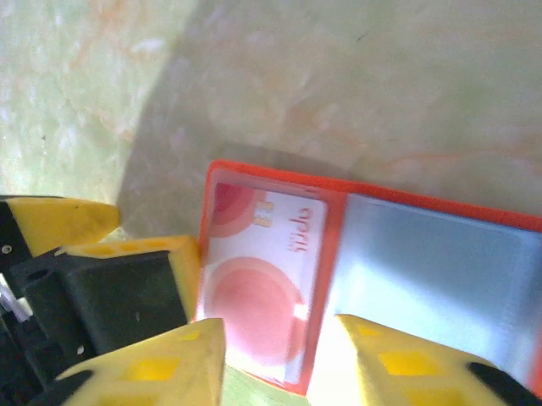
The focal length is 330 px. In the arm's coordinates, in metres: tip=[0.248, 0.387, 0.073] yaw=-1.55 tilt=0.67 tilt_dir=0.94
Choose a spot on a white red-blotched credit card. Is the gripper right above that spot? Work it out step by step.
White red-blotched credit card: pixel (254, 288)
Going straight down, the gripper lands at: (345, 285)
Error right in the picture: about -0.042 m
Error up in the picture: about -0.005 m
Picture right, in the arm's axes = (cos(yaw), sin(yaw)) = (cos(-1.55), sin(-1.55)) = (0.021, -1.000)
Picture up, in the arm's axes = (-sin(yaw), cos(yaw)) = (1.000, 0.021)
Move = error right * picture right + error up * picture up = -0.042 * (0.021, -1.000) + (-0.005) * (1.000, 0.021) = (-0.006, 0.042) m
New position = tip + move = (0.248, 0.387) + (-0.006, 0.042) = (0.242, 0.429) m
Distance to move = sqrt((-0.006)^2 + 0.042^2) = 0.042 m
Lined up (within 0.02 m)? 0.042 >= 0.02, so no
